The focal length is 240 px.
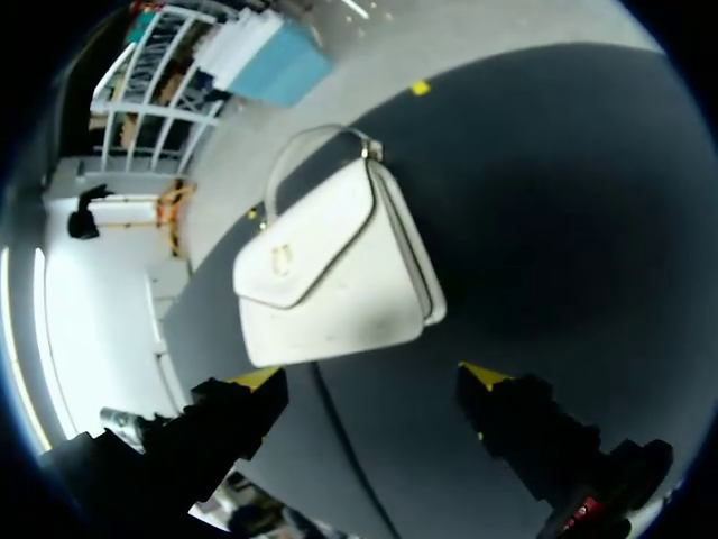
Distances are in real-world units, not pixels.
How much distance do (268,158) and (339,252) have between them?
1675 millimetres

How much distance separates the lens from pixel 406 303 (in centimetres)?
13.5

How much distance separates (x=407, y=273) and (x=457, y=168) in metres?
0.104

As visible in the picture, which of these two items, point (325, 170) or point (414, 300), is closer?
point (414, 300)

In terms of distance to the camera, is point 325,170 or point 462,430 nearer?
point 462,430

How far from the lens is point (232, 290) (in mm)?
355

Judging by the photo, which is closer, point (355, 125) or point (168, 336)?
point (355, 125)

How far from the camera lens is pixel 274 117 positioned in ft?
4.588

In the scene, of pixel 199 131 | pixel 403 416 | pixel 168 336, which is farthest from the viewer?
pixel 199 131

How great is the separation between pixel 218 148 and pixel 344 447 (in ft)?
9.236

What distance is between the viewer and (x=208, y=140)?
208.6cm

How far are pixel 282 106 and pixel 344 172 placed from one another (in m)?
1.657

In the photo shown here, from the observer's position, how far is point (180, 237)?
2527mm

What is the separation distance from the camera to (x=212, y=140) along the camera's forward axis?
200.1cm

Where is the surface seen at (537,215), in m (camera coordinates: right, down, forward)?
(0.125, -0.047, 0.140)

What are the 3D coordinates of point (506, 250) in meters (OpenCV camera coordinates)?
(0.102, -0.021, 0.156)

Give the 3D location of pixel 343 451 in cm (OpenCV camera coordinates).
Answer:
(-3.5, 23.5, 26.0)

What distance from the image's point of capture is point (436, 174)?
17.7 centimetres

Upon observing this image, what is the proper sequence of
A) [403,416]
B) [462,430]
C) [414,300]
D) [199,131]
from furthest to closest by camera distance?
[199,131] → [403,416] → [462,430] → [414,300]

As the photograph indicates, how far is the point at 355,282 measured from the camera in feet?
0.499

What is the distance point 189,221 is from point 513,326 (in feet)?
11.133

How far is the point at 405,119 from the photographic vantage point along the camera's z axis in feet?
0.604

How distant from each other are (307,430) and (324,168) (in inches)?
13.79
